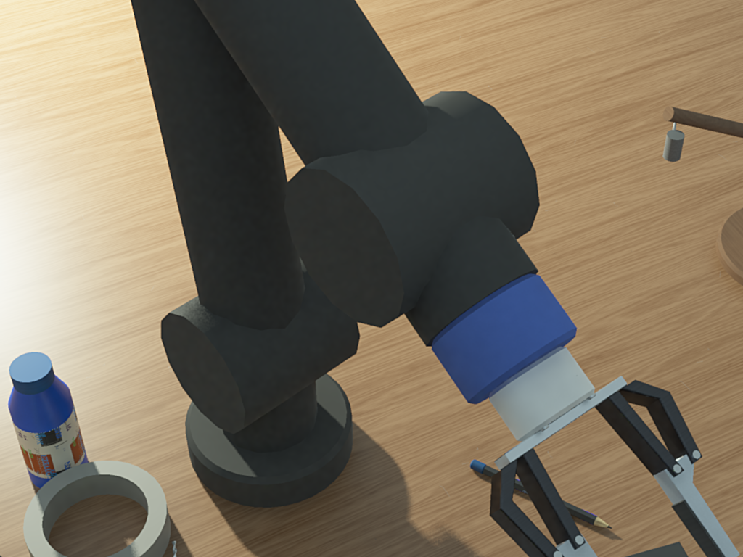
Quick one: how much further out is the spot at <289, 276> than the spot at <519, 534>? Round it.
~20 cm
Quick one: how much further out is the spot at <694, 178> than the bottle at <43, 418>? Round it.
~33 cm
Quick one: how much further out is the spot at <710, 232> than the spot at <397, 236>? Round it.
~52 cm
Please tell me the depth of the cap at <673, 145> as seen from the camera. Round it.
~98 cm
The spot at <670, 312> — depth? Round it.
~109 cm
